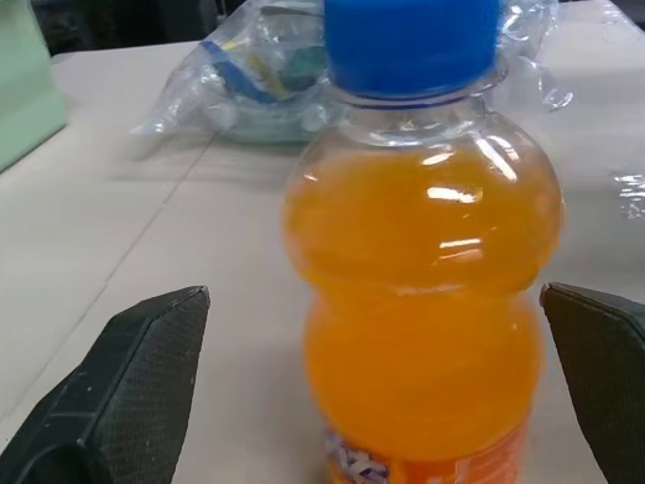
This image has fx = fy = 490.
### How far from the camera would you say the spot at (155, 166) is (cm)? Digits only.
37.5

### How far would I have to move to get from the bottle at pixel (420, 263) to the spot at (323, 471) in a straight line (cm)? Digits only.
10.5

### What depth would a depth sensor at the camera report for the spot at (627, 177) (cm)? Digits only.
27.5

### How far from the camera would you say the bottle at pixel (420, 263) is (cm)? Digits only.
8.5

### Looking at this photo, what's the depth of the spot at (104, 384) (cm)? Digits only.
6.2

